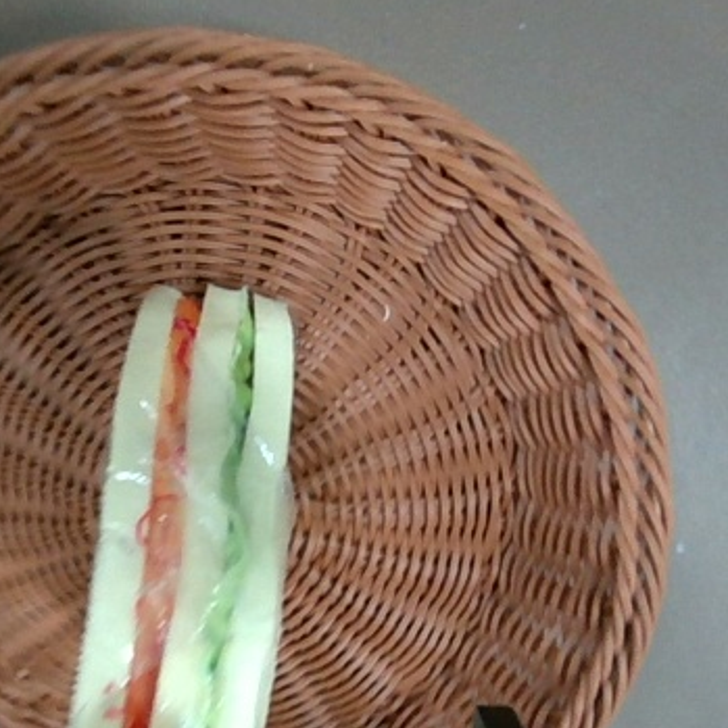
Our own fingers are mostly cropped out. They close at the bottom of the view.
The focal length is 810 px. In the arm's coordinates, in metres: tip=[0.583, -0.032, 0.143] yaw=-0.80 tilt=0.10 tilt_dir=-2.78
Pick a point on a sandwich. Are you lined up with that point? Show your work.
Sandwich: at (186, 572)
Where the gripper would land: (268, 559)
Gap right in the picture ≈ -0.024 m
Gap up in the picture ≈ -0.002 m
Picture right, in the arm's axes = (cos(yaw), sin(yaw)) = (cos(-0.80), sin(-0.80)) = (0.697, -0.717)
Picture up, in the arm's axes = (-sin(yaw), cos(yaw)) = (0.717, 0.697)
Move = gap right × picture right + gap up × picture up = -0.024 × (0.697, -0.717) + (-0.002) × (0.717, 0.697) = (-0.018, 0.016) m
New position = tip + move = (0.583, -0.032) + (-0.018, 0.016) = (0.565, -0.016) m
Length of the move = √((-0.018)² + 0.016²) = 0.024 m
Lined up (within 0.02 m)? 0.024 ≥ 0.02, so no
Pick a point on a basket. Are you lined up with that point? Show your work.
Basket: at (503, 322)
Where the gripper would land: (268, 559)
Gap right in the picture ≈ 0.074 m
Gap up in the picture ≈ 0.068 m
Picture right, in the arm's axes = (cos(yaw), sin(yaw)) = (cos(-0.80), sin(-0.80)) = (0.697, -0.717)
Picture up, in the arm's axes = (-sin(yaw), cos(yaw)) = (0.717, 0.697)
Move = gap right × picture right + gap up × picture up = 0.074 × (0.697, -0.717) + 0.068 × (0.717, 0.697) = (0.100, -0.006) m
New position = tip + move = (0.583, -0.032) + (0.100, -0.006) = (0.683, -0.038) m
Length of the move = √(0.100² + (-0.006)²) = 0.100 m
Lined up (within 0.02 m)? 0.100 ≥ 0.02, so no
